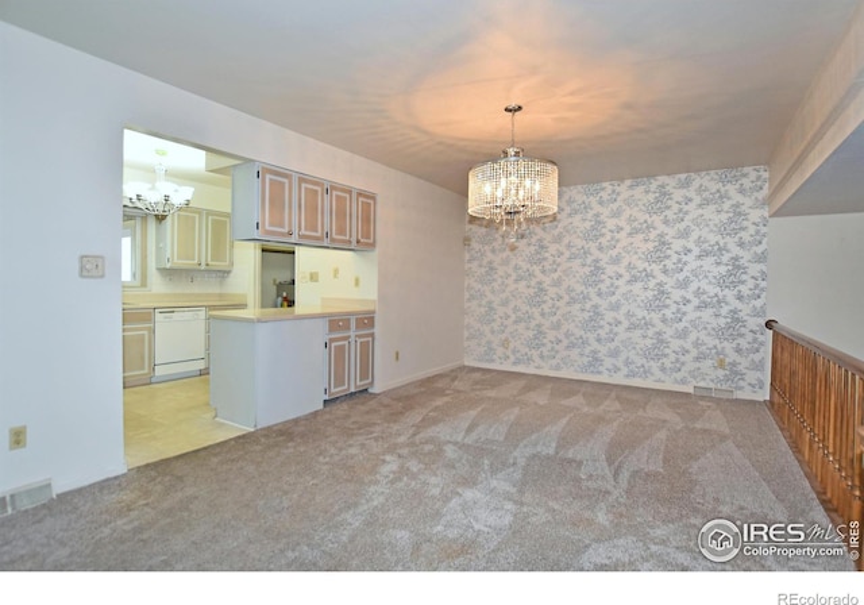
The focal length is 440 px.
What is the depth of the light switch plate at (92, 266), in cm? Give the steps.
Edge pixels: (79, 266), (105, 266)
Physical size ≈ 14.9 cm
Size in the image = 105 - 79 = 26 px
Distance from the camera = focal length · physical size / size in the image = 440 · 14.9 / 26 = 252.2 cm
